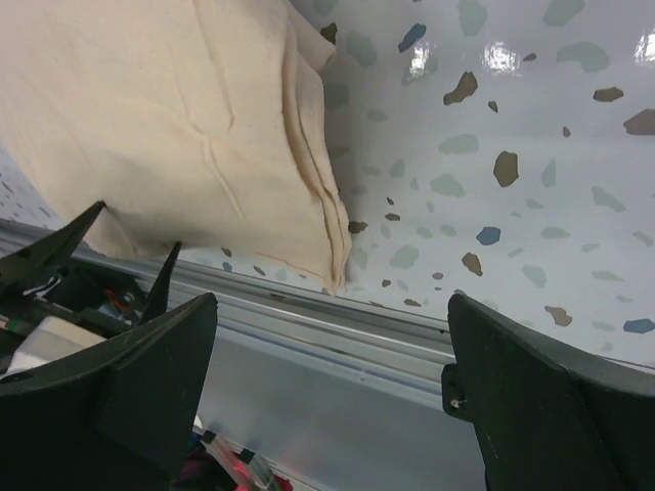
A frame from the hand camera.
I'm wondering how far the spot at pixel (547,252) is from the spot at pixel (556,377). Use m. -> 0.173
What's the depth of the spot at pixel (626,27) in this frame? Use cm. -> 15.1
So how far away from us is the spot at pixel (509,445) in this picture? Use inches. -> 3.8
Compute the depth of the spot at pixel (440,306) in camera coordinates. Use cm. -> 29.8
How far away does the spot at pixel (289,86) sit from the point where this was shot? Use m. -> 0.171
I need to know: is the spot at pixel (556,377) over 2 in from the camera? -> yes
